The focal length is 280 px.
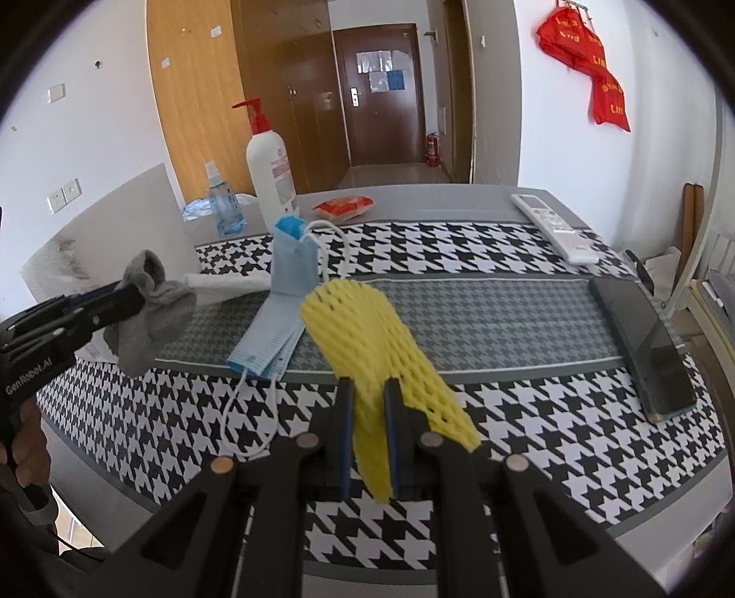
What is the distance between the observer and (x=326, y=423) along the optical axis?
87 millimetres

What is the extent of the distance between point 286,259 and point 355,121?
3.73 meters

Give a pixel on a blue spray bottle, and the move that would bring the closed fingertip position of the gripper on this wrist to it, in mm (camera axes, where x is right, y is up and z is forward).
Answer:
[224, 205], offset (-225, 205, 247)

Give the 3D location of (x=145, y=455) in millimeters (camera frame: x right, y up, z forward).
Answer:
(-172, -110, 145)

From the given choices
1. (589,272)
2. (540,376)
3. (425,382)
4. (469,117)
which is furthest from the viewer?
(469,117)

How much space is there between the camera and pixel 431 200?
1.323 ft

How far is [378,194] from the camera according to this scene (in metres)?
0.44

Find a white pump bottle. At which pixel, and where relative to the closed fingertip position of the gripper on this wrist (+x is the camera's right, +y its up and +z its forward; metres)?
[271, 175], offset (-0.125, 0.214, 0.188)

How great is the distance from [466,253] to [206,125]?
60.51 inches

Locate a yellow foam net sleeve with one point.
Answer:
(368, 331)

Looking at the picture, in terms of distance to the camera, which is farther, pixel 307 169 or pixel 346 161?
pixel 346 161

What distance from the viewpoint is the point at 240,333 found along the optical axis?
0.769 feet

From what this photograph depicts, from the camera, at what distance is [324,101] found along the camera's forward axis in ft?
7.21

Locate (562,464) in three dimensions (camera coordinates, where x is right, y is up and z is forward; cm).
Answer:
(11.6, -9.0, 12.0)

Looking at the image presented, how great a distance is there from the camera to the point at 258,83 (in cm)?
105.5

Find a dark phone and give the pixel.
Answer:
(643, 341)

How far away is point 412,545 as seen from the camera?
10.5 cm

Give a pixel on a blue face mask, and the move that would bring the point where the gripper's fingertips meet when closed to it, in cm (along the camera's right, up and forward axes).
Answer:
[280,322], offset (-7.3, 2.9, 9.5)

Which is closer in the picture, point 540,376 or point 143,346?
point 143,346

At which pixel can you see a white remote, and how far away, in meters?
(556, 228), 0.278 meters

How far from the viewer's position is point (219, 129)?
1.08 m

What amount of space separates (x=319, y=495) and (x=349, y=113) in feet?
12.78

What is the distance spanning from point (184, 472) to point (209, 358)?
104mm
